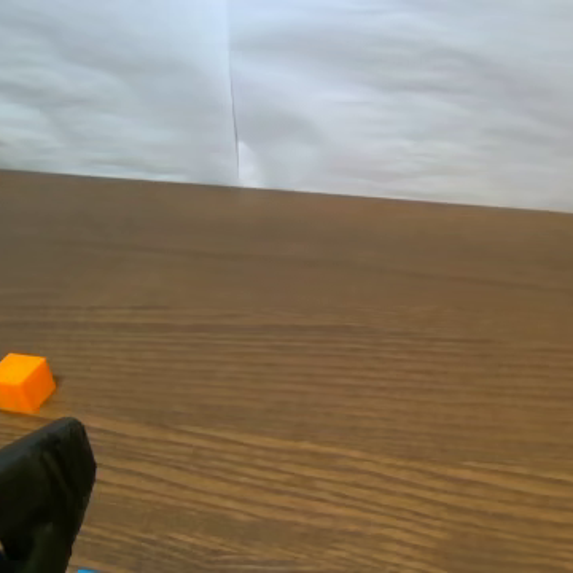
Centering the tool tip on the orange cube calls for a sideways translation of 20.5 cm left.
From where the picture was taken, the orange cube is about 32.2 cm away.
